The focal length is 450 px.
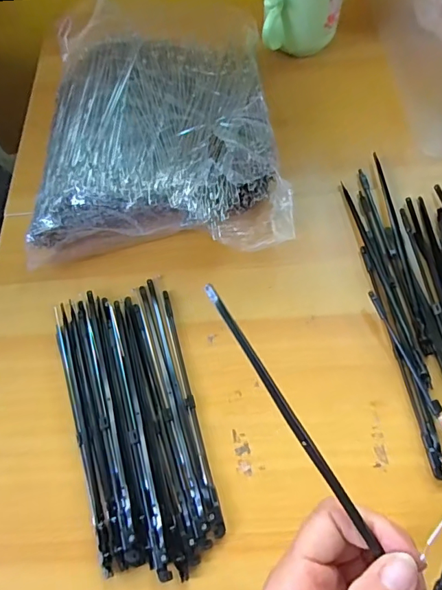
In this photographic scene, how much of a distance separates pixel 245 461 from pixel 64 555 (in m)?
0.128

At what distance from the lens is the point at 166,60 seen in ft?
1.287

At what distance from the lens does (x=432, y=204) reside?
37.9cm

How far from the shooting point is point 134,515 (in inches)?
11.18

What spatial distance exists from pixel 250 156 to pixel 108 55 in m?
0.163

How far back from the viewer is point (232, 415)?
317mm

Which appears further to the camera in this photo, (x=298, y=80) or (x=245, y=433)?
(x=298, y=80)

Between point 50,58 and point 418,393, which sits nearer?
point 418,393

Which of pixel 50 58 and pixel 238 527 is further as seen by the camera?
pixel 50 58

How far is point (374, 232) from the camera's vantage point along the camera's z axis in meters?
0.370

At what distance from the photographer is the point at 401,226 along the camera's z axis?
36.8cm

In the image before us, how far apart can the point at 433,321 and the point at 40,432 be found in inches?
11.65

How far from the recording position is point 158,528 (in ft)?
0.914

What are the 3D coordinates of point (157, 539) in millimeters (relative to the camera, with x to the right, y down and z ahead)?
(-39, 149, 276)

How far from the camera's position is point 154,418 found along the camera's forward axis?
0.313 meters

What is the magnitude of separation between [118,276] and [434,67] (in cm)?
37.9

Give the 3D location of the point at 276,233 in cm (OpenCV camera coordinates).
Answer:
(4.3, -4.7, 34.0)

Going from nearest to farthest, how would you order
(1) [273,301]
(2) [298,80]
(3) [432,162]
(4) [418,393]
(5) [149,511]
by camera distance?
1. (5) [149,511]
2. (4) [418,393]
3. (1) [273,301]
4. (3) [432,162]
5. (2) [298,80]

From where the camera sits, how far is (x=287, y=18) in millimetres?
435

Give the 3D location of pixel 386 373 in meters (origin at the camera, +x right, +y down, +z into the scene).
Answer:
(0.120, 0.056, 0.324)

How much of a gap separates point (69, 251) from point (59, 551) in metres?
0.218

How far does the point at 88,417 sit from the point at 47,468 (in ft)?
0.135

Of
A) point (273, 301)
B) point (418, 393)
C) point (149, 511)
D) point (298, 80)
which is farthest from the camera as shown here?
point (298, 80)
